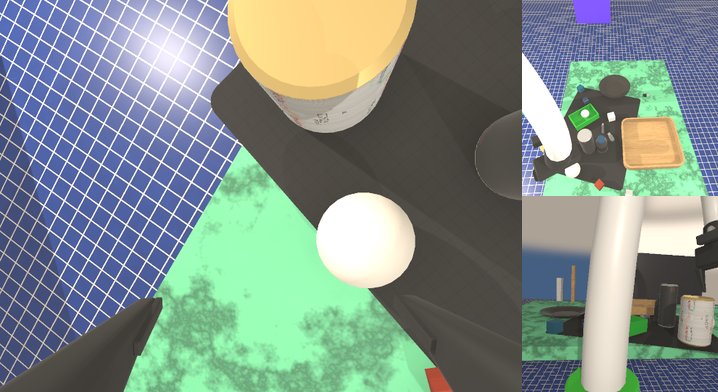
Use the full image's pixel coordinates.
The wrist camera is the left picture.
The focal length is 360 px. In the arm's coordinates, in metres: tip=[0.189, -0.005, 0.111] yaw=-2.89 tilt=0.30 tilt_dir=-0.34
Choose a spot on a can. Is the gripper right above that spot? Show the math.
Can: at (321, 54)
Going straight down, the gripper lands at: (310, 242)
Error right in the picture ≈ 0.013 m
Error up in the picture ≈ 0.092 m
Picture right, in the arm's axes = (cos(yaw), sin(yaw)) = (cos(-2.89), sin(-2.89)) = (-0.969, -0.249)
Picture up, in the arm's axes = (-sin(yaw), cos(yaw)) = (0.249, -0.969)
Move = error right · picture right + error up · picture up = 0.013 · (-0.969, -0.249) + 0.092 · (0.249, -0.969) = (0.010, -0.092) m
Target = tip + move = (0.189, -0.005) + (0.010, -0.092) = (0.199, -0.097) m
Distance to move = √(0.010² + (-0.092)²) = 0.093 m
Lined up (within 0.02 m)? 0.093 ≥ 0.02, so no
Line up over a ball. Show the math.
Ball: at (365, 240)
Going straight down, the gripper lands at: (310, 242)
Error right in the picture ≈ 0.034 m
Error up in the picture ≈ 0.012 m
Picture right, in the arm's axes = (cos(yaw), sin(yaw)) = (cos(-2.89), sin(-2.89)) = (-0.969, -0.249)
Picture up, in the arm's axes = (-sin(yaw), cos(yaw)) = (0.249, -0.969)
Move = error right · picture right + error up · picture up = 0.034 · (-0.969, -0.249) + 0.012 · (0.249, -0.969) = (-0.030, -0.020) m
Target = tip + move = (0.189, -0.005) + (-0.030, -0.020) = (0.159, -0.025) m
Distance to move = √((-0.030)² + (-0.020)²) = 0.036 m
Lined up before the move (within 0.02 m)? 0.036 ≥ 0.02, so no
